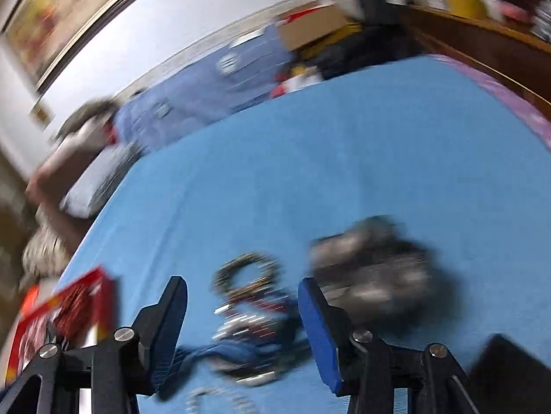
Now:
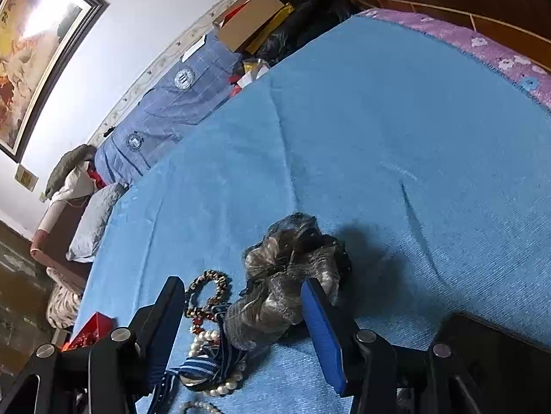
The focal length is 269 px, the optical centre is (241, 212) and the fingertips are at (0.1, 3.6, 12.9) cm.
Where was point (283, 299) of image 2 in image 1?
[379, 289]
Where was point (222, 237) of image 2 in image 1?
[271, 222]
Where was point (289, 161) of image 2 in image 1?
[352, 169]
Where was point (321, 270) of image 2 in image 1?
[411, 270]
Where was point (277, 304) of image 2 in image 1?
[379, 296]
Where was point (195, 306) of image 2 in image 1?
[230, 286]
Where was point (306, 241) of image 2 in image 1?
[393, 242]
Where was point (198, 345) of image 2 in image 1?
[230, 328]
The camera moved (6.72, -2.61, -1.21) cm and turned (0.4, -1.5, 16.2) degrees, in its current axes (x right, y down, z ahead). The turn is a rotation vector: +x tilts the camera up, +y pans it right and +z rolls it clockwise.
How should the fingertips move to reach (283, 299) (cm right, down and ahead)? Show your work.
Same point in image 1: (379, 289)
Lens distortion: too large to triangulate
Depth ≈ 14.5 cm
Right of the camera ≈ 2.4 cm
Down from the camera ≈ 4.9 cm
Offset = (right, down, depth) − fingertips = (2.4, 4.9, 14.5) − (0.1, 3.6, 12.9) = (2.3, 1.3, 1.6) cm
Is that point where the fingertips would close? maybe
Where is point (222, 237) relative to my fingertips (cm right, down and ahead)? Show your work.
Same point in image 1: (271, 222)
Lens distortion: small
Corrected for the turn = (271, 222) rotated by (-0.4, 1.5, -16.2) degrees = (280, 214)
Parallax in x = 280 − 222 = 58 px
Pixels from centre = 280 − 241 = 39 px
Depth = (focal length × move right − pixels from centre × move ahead) ÷ parallax = (269 × 6.72 − 39 × (-1.21)) ÷ 58 = (1807.68 − (-47.19)) ÷ 58 = 1854.87 ÷ 58 = 32.0 cm
Right of the camera = (x − centre x) × depth ÷ focal length = (222 − 241) × 32.0 ÷ 269 = -2.3 cm
Down from the camera = (y − centre y) × depth ÷ focal length = (237 − 212) × 32.0 ÷ 269 = 3.0 cm
Offset = (right, down, depth) − fingertips = (-2.3, 3.0, 32.0) − (0.1, 3.6, 12.9) = (-2.4, -0.6, 19.1) cm
Is that point where the fingertips would close? no
